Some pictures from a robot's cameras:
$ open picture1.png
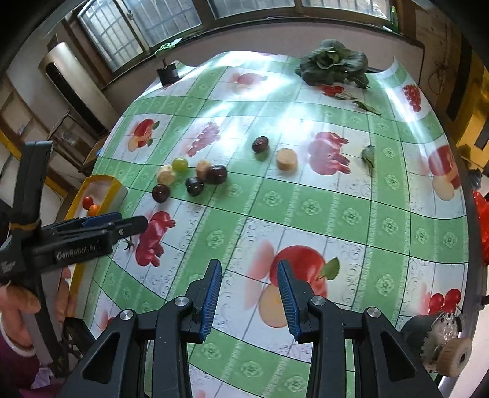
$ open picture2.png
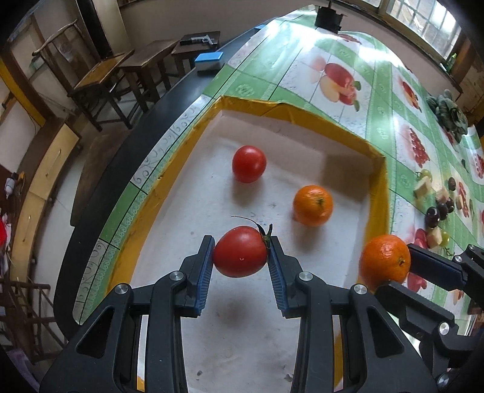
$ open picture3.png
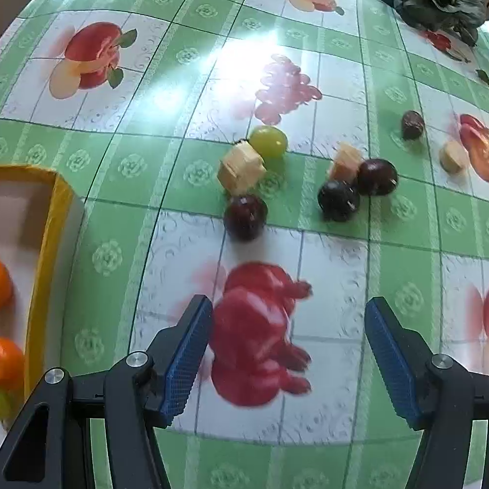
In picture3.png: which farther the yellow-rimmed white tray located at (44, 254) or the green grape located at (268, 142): The green grape
